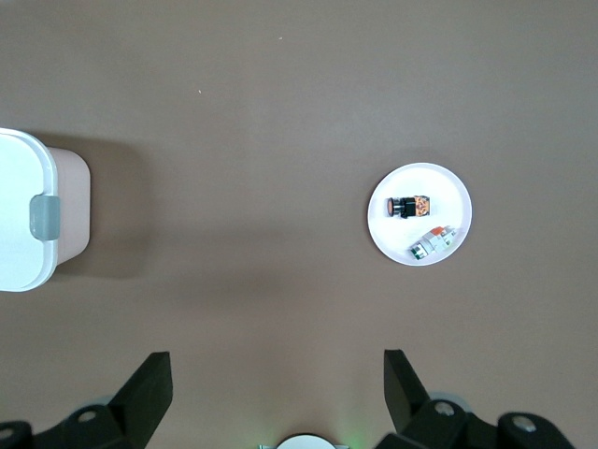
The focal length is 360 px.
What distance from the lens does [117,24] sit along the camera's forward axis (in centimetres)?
62.2

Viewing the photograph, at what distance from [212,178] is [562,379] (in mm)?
777

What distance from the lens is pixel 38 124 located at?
2.131 feet

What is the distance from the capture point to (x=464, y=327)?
689mm

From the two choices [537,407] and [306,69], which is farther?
[537,407]

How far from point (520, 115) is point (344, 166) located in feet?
1.051

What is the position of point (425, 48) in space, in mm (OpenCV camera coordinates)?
(213, -305, 615)

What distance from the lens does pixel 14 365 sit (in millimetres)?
724

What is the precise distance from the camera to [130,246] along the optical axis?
2.233 ft

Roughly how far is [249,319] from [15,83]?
59.9 cm

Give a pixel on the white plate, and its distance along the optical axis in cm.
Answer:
[392, 234], 65.9 cm

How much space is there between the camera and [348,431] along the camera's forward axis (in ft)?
2.387

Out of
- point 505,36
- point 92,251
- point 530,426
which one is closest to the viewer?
point 530,426

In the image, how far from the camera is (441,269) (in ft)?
2.208

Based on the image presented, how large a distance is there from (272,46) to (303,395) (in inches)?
25.85

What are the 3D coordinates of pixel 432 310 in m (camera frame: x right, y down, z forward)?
(0.249, 0.160, 0.685)

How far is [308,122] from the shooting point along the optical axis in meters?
0.639
